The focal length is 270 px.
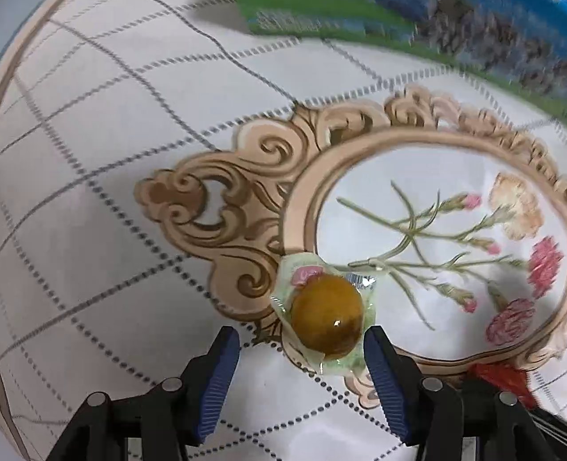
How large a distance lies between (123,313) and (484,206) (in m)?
0.234

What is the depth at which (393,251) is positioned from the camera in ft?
0.506

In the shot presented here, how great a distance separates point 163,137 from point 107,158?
3.3cm

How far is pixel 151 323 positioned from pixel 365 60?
8.19 inches

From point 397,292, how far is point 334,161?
88 mm

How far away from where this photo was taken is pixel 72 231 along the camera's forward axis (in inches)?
4.54

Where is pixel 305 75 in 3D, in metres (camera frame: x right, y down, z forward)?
(0.013, -0.099, 0.152)

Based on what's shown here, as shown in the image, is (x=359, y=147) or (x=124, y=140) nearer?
(x=124, y=140)

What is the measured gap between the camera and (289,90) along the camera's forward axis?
15.0cm

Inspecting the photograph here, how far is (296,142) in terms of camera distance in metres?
0.149

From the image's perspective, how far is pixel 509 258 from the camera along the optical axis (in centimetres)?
14.9

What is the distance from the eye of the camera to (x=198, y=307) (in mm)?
130

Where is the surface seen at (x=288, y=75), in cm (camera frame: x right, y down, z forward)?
(0.2, -9.7, 15.0)

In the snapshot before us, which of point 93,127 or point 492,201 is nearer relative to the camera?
point 93,127

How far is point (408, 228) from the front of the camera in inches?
6.07

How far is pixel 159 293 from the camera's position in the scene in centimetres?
12.5

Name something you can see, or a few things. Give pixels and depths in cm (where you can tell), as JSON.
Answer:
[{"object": "clear wrapper", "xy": [327, 318]}, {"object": "printed tablecloth", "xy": [76, 246], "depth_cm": 11.6}]

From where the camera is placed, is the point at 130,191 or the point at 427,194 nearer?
the point at 130,191
